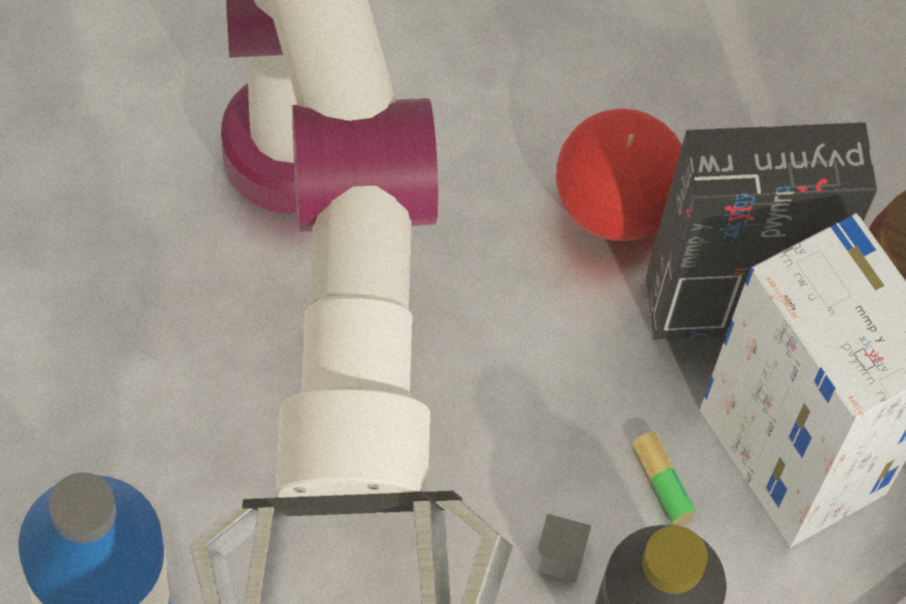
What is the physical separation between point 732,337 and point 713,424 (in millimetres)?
98

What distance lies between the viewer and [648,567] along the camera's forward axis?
121.5cm

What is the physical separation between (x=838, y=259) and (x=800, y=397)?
0.234 ft

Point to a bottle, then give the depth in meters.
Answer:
(663, 569), 1.215 meters

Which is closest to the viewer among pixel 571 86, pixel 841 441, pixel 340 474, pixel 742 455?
pixel 340 474

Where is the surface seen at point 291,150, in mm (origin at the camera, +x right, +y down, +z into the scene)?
(-89, -83, 1394)

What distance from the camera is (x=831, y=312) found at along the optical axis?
4.013ft

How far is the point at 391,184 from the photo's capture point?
3.797 ft

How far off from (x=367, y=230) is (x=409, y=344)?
0.181 ft

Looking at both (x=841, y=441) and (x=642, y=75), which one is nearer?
(x=841, y=441)

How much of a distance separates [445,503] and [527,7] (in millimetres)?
471

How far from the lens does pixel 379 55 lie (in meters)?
1.176

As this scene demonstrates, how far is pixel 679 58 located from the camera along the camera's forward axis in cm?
148.9

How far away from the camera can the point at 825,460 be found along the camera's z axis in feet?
4.129

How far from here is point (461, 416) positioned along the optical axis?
1385 millimetres

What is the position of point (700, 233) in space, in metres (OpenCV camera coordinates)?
(0.126, -0.035, 1.293)

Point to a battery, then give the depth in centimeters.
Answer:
(664, 478), 136.1 centimeters

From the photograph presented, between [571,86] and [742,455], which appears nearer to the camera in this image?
[742,455]

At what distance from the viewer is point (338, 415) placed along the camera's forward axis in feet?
3.650
